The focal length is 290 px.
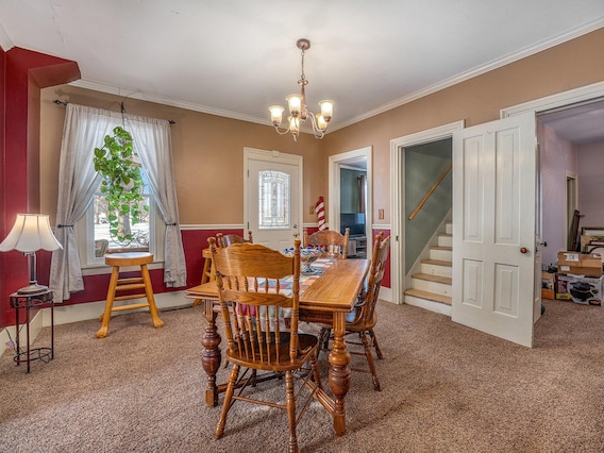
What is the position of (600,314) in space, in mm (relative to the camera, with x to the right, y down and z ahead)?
(3581, 1052, 3400)

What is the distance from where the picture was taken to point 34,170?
2.98m

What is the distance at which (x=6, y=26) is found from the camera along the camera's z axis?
8.00 ft

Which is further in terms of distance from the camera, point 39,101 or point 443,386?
point 39,101

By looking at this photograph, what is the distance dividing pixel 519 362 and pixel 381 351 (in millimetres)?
1075

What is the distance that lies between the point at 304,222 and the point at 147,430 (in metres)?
3.70

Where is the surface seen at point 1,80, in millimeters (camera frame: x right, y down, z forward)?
(-2587, -1262, 2587)

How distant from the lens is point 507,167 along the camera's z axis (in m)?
2.71

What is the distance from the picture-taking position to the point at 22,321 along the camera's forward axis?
8.90 feet

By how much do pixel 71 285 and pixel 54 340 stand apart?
1.89 ft

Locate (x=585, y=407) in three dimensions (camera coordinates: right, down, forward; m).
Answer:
(1.71, 1.09, 1.71)

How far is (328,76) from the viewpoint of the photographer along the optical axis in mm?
3161

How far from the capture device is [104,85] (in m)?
3.41

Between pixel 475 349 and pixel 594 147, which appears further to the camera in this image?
pixel 594 147

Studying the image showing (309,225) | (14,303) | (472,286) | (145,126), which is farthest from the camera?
(309,225)

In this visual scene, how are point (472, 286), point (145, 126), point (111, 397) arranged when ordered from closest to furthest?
1. point (111, 397)
2. point (472, 286)
3. point (145, 126)

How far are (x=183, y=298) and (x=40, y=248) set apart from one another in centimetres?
193

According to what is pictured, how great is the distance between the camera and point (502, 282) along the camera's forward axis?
9.08 ft

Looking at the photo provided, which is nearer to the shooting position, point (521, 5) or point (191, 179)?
point (521, 5)

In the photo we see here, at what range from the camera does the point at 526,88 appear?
2.66m

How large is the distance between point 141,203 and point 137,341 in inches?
67.0

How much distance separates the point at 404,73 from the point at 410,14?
0.97m

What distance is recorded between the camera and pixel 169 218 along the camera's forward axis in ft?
12.3
